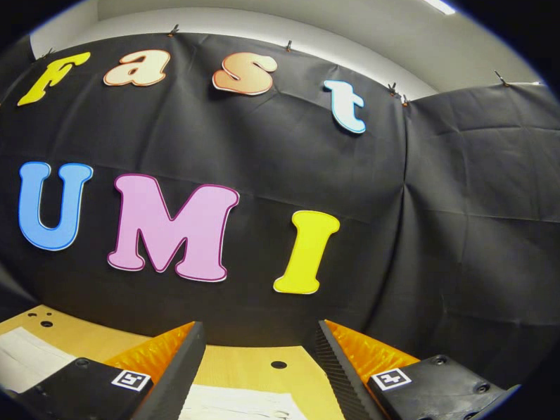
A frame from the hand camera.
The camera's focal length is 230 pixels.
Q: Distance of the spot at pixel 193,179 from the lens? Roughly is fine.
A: Depth: 76 cm.
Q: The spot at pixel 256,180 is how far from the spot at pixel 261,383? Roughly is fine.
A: Somewhere around 82 cm.
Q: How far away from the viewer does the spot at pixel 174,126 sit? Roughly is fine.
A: Close to 75 cm.
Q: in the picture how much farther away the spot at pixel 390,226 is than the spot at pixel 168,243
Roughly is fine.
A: Something like 31 cm.
